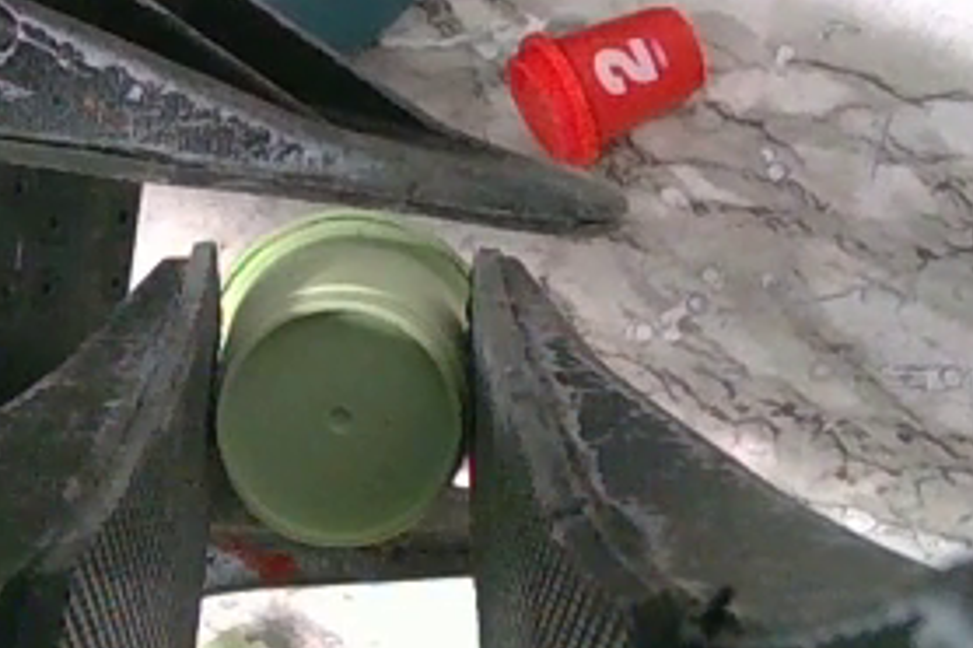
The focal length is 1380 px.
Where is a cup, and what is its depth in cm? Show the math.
Position in the image: (586, 85)
Edge pixels: (529, 121), (685, 15)
Span in pixels = √((685 − 529)² + (121 − 15)²) = 189 px
Real span ≈ 4.8 cm
Depth = focal length × real span ÷ span in pixels = 1380 × 4.8 ÷ 189 = 35.0 cm
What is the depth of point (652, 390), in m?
0.334
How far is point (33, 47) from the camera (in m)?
0.150
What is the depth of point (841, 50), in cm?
35.8
